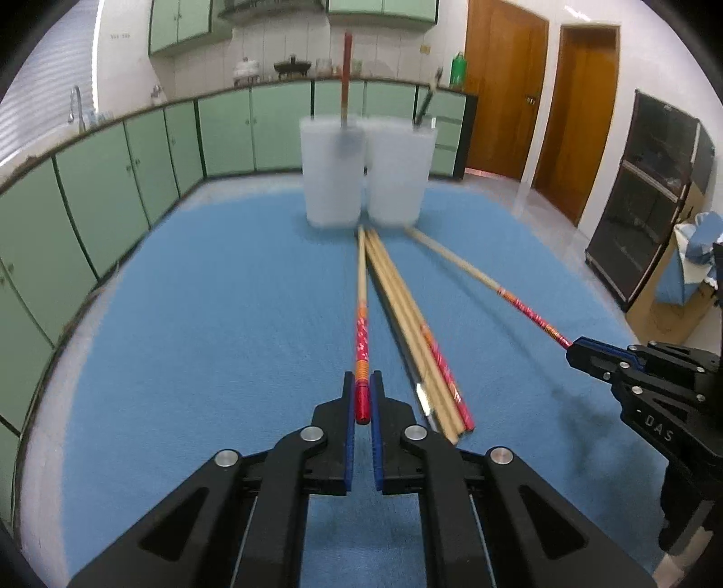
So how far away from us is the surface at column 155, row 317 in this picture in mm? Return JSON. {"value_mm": 204}
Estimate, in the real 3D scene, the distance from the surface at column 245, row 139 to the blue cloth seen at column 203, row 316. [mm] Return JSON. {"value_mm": 2097}
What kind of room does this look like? It looks like a kitchen with cabinets, a counter and a tap.
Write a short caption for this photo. A robot gripper holds a stick with a patterned end above other sticks in a kitchen.
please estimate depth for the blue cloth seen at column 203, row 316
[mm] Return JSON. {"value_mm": 210}
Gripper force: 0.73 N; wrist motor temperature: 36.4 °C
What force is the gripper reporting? 0.73 N
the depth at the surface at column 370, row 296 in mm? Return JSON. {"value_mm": 238}
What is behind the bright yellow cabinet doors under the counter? The cabinet doors are pale green, not yellow, and they're closed, so what's behind them can't be seen.
